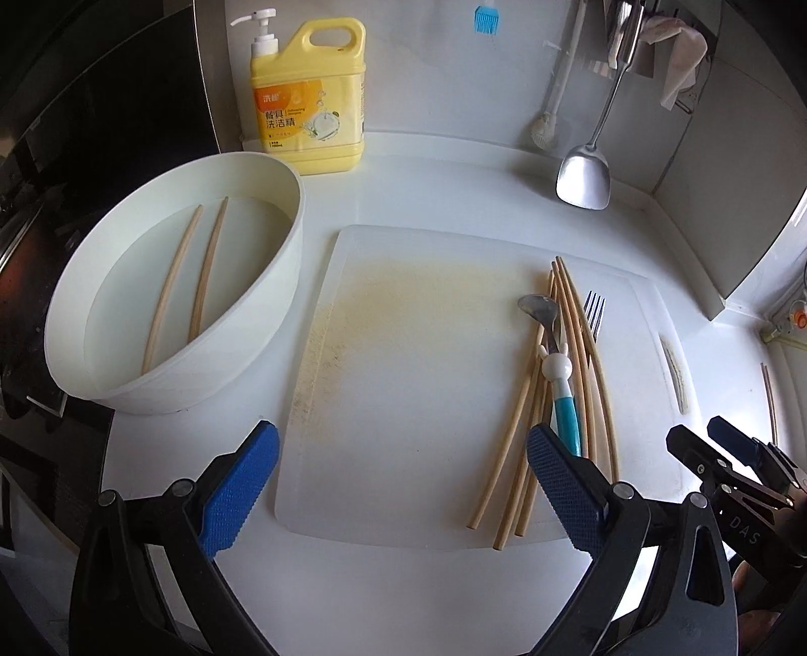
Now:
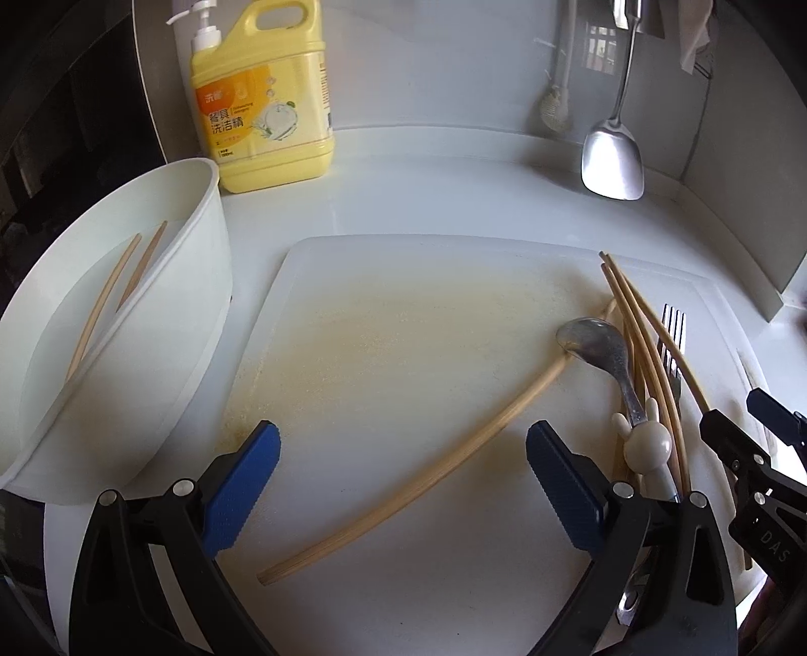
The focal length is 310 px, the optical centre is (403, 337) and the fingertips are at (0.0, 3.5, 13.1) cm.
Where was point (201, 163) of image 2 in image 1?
[276, 162]
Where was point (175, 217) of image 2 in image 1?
[236, 195]
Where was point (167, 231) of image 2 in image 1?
[230, 206]
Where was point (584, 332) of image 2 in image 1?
[535, 302]
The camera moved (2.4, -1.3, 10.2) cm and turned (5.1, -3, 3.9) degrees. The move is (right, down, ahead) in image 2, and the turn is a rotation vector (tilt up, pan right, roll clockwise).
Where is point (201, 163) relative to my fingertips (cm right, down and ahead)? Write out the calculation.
Match in image 1: (276, 162)
Lens distortion: too large to triangulate
Depth by eye ≈ 16.2 cm
Right of the camera ≈ -14.6 cm
Down from the camera ≈ -12.6 cm
Offset = (right, down, depth) - fingertips = (-14.6, -12.6, 16.2) - (0.0, 3.5, 13.1) = (-14.6, -16.1, 3.1) cm
Is that point where the fingertips would close? no
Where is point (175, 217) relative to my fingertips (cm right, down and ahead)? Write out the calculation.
Match in image 1: (236, 195)
Lens distortion: too large to triangulate
Depth by eye ≈ 21.1 cm
Right of the camera ≈ -20.9 cm
Down from the camera ≈ -11.1 cm
Offset = (right, down, depth) - fingertips = (-20.9, -11.1, 21.1) - (0.0, 3.5, 13.1) = (-20.9, -14.6, 8.0) cm
Is that point where the fingertips would close? no
